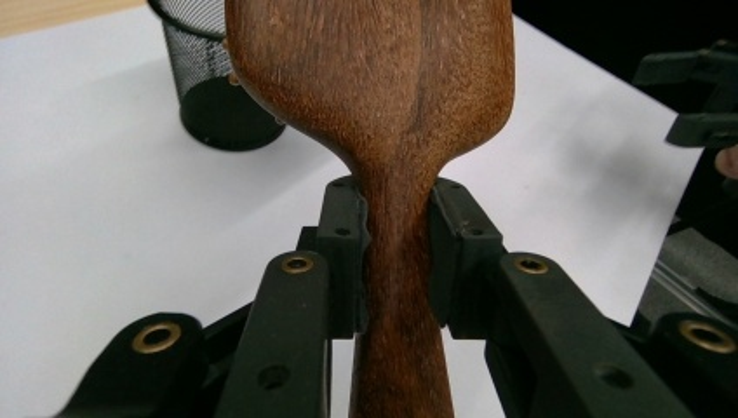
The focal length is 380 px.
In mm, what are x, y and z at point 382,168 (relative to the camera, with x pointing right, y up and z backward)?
(3, 8, -75)

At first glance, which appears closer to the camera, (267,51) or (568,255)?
(267,51)

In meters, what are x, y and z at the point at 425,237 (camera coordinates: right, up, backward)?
(0.012, -0.006, -0.078)

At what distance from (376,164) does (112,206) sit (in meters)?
0.236

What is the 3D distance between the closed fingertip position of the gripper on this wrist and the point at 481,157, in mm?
257

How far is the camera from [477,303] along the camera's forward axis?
0.224 feet

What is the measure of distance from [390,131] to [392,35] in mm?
18

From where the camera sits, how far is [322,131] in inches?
2.94

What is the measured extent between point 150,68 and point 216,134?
0.349 ft

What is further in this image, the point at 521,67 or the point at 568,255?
the point at 521,67

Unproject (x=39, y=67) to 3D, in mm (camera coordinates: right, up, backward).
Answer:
(-257, 111, -292)

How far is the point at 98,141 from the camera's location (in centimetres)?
26.6

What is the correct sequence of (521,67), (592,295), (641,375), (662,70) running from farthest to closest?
(521,67) → (662,70) → (592,295) → (641,375)

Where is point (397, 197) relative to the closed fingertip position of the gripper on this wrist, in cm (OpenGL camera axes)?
(-0.4, 1.0, 3.8)

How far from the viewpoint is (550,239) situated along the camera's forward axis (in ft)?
1.016

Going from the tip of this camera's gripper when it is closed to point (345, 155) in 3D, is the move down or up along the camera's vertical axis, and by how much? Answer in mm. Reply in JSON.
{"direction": "up", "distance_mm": 18}

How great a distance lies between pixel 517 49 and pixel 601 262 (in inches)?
11.62

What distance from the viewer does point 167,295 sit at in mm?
219

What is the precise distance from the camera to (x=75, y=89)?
28.8 centimetres

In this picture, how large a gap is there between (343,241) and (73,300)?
21.9 centimetres

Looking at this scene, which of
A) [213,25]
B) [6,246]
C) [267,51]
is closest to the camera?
[267,51]

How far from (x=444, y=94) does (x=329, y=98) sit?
23 millimetres

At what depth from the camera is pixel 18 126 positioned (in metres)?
0.259

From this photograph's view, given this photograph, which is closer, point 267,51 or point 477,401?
point 267,51

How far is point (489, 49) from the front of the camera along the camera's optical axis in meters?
0.078

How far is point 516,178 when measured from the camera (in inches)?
13.42

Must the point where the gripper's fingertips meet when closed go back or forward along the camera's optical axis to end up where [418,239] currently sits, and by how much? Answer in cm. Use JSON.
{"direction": "back", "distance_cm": 3.6}
